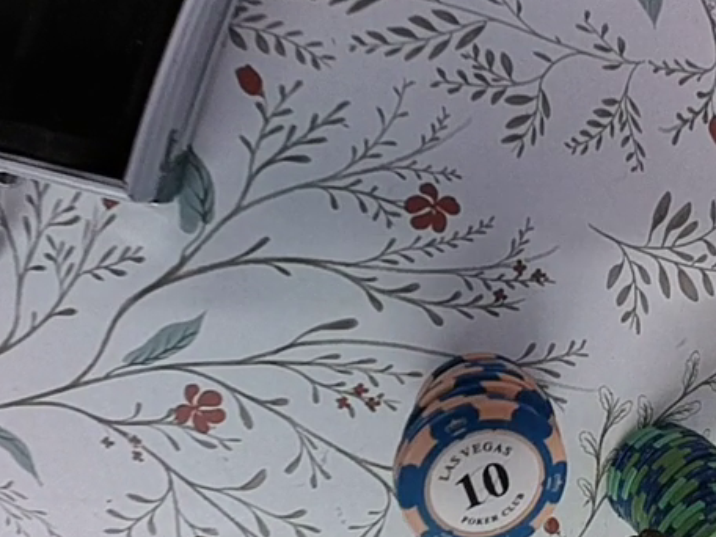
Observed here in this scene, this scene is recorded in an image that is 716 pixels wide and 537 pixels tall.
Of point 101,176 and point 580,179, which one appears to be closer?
point 101,176

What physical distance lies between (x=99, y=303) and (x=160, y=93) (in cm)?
6.9

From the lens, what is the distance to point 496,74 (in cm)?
14.7

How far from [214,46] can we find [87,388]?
10.7 cm

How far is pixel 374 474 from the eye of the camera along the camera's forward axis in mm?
157

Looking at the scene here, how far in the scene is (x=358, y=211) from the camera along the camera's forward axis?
149 millimetres

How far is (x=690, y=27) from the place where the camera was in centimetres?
14.8

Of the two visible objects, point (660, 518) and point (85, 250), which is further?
point (85, 250)

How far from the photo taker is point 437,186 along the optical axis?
0.491 ft

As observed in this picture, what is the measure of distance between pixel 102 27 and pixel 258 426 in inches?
4.71

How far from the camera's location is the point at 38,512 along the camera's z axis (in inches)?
6.01

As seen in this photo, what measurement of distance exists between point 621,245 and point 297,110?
0.107 m

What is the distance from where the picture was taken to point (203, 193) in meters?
0.146

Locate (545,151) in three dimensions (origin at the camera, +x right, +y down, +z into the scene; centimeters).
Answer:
(5.5, -3.5, 15.0)

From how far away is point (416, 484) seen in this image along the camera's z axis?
10.8 centimetres

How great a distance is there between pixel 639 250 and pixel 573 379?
4.7cm

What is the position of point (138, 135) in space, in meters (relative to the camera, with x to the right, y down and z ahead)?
(-0.050, -0.030, 0.112)

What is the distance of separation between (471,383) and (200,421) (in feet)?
0.274

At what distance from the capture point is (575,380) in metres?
0.158

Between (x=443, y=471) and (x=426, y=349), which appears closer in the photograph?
(x=443, y=471)

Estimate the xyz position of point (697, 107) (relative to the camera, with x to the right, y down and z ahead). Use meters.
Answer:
(0.114, -0.057, 0.151)
